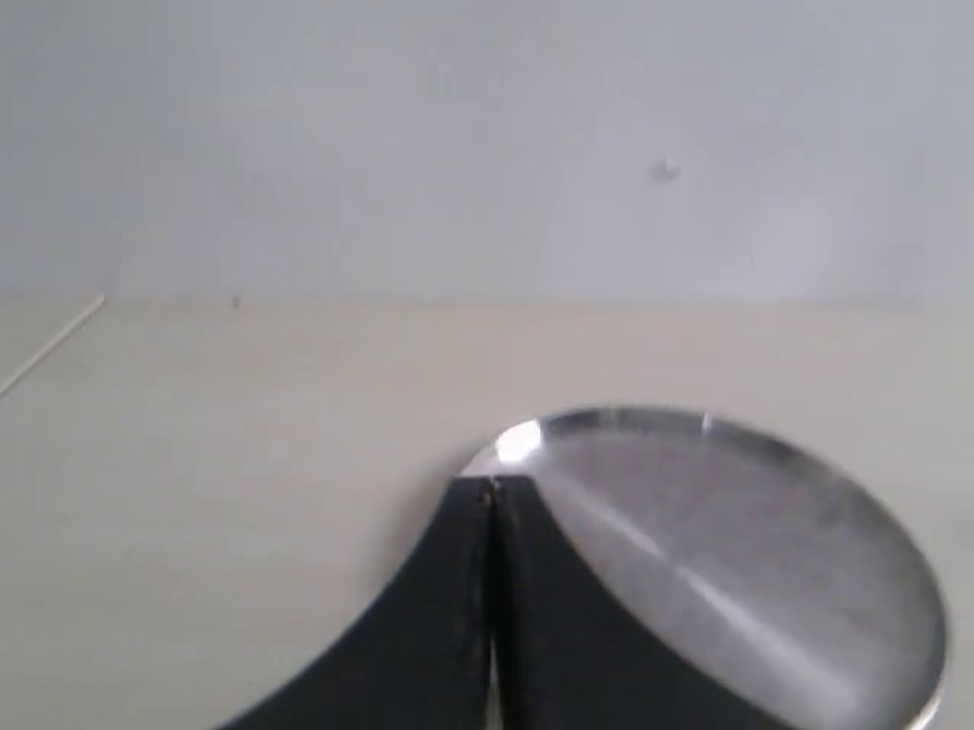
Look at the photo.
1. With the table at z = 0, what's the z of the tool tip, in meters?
About 0.213 meters.
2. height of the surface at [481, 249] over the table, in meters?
About 0.060 meters.
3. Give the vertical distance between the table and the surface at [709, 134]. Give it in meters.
About 0.166 meters.
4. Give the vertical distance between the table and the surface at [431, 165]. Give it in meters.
About 0.137 meters.
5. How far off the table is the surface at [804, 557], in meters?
About 0.000 meters.
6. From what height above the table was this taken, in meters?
About 0.293 meters.
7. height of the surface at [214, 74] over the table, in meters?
About 0.210 meters.
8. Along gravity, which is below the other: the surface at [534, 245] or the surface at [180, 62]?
The surface at [534, 245].
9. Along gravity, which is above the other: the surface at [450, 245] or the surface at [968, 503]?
The surface at [450, 245].
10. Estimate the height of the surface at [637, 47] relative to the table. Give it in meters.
About 0.235 meters.
